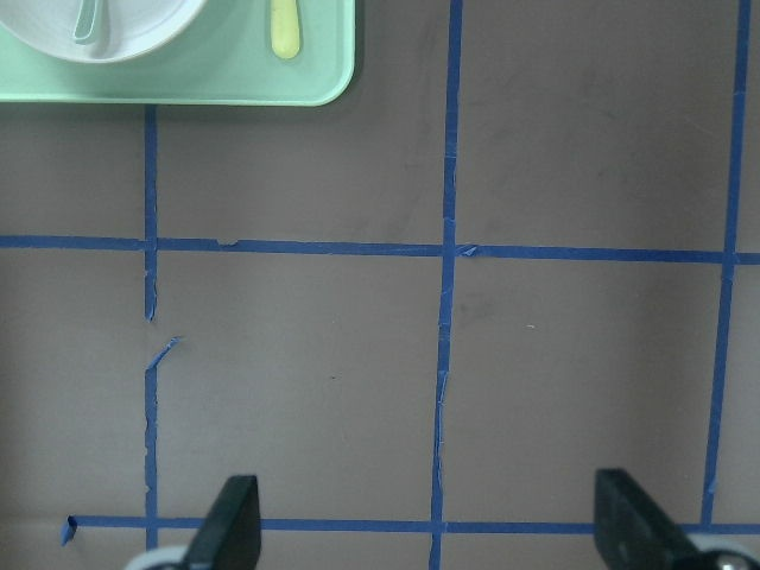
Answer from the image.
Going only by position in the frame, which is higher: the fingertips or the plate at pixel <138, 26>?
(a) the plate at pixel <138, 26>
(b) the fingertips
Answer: a
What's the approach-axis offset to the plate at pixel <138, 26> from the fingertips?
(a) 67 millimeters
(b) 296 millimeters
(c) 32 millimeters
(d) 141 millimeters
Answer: b
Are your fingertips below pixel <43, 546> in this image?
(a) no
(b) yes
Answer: a
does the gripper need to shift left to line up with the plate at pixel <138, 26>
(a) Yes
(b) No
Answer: a
